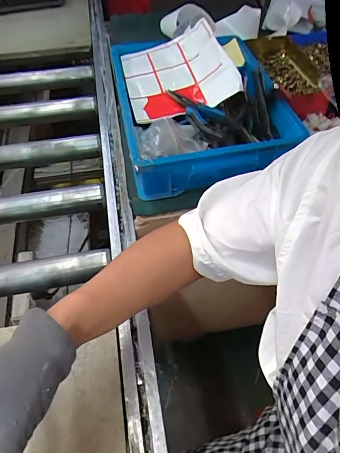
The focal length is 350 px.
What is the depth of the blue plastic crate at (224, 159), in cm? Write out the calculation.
Opposite edges: (124, 131), (308, 131)
True span ≈ 34.1 cm
Span in the image = 308 − 124 = 184 px
Distance = focal length × true span ÷ span in the image = 350 × 34.1 ÷ 184 = 64.9 cm
